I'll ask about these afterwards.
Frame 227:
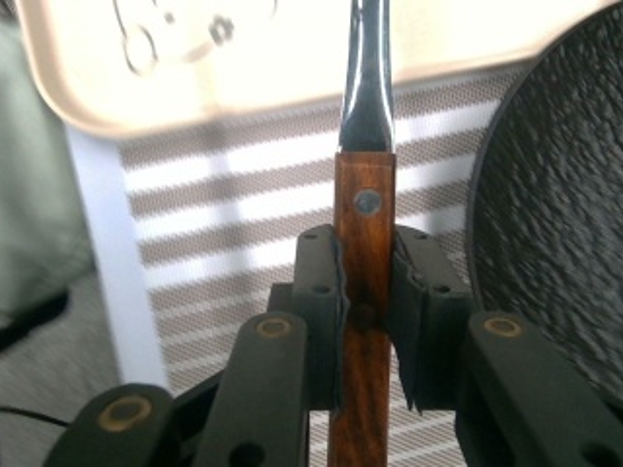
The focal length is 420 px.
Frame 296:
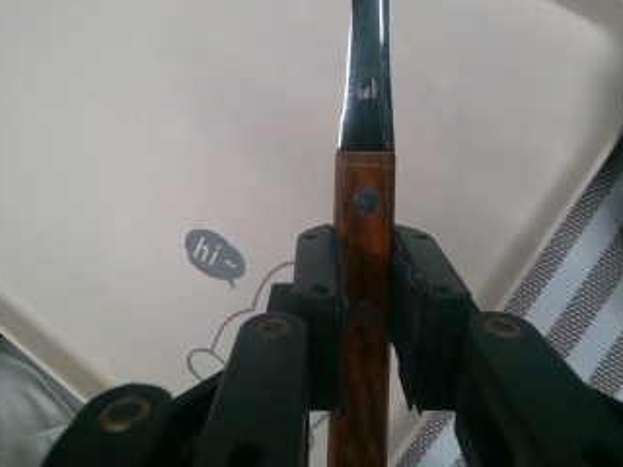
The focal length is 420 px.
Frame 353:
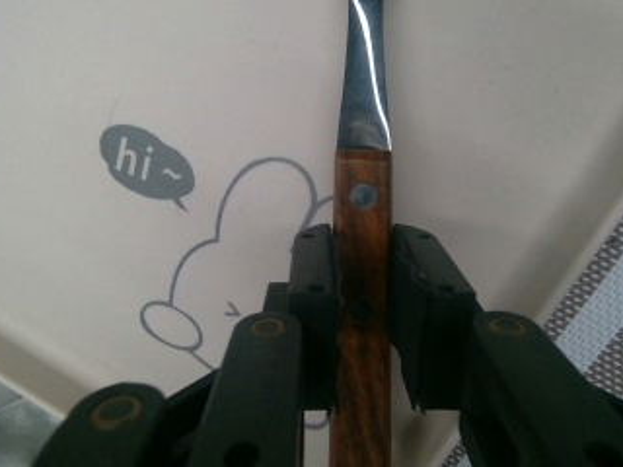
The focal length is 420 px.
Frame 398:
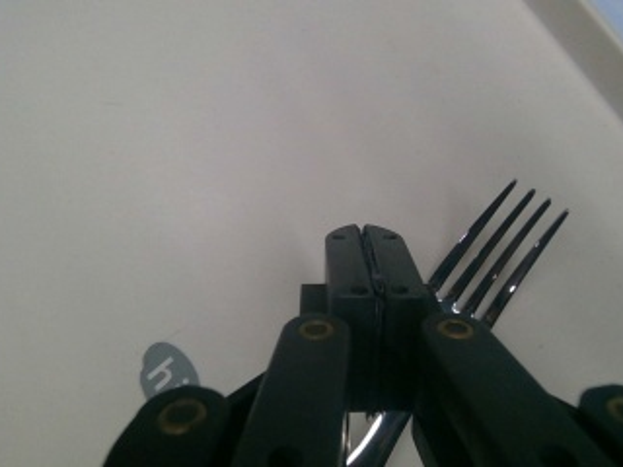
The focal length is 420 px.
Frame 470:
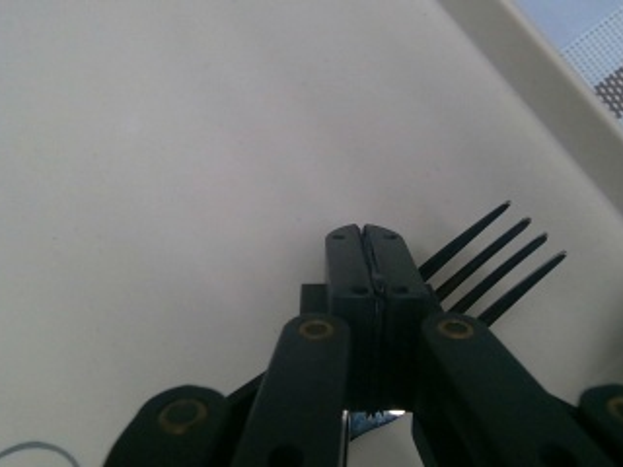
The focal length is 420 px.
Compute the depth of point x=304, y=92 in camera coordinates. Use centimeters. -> Approx. 12.0 cm
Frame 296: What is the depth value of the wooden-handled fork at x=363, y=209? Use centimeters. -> Approx. 8.2 cm
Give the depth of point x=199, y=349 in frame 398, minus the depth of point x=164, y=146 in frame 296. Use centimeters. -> -6.4 cm
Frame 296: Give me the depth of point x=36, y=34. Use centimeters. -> Approx. 22.4 cm
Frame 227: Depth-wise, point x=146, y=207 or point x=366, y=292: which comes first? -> Point x=366, y=292
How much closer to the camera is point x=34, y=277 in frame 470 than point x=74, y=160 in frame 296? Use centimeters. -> 9.8 cm
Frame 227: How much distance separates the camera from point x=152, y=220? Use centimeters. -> Approx. 19.6 cm
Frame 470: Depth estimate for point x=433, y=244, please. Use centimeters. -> Approx. 11.4 cm
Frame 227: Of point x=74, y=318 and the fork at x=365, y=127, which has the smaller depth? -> The fork at x=365, y=127
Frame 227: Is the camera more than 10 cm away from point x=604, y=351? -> Yes
